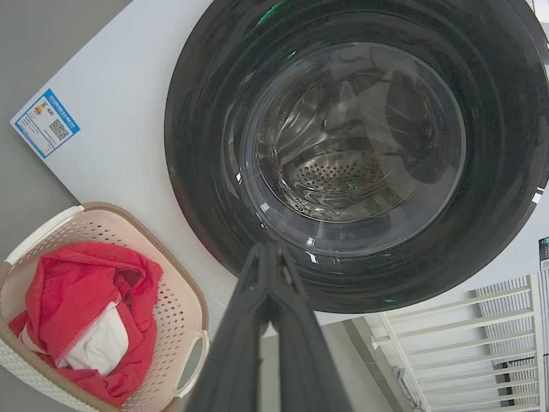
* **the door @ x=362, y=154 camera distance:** 39.1 centimetres.
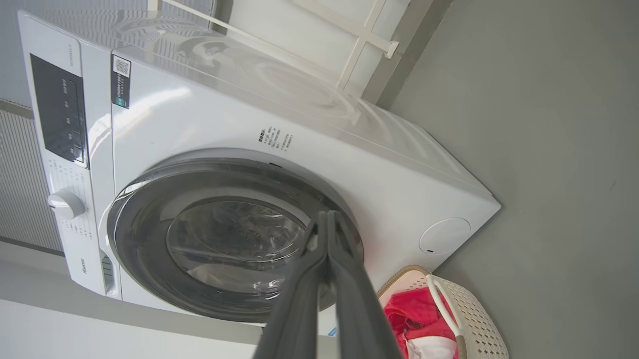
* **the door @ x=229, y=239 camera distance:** 50.5 centimetres.
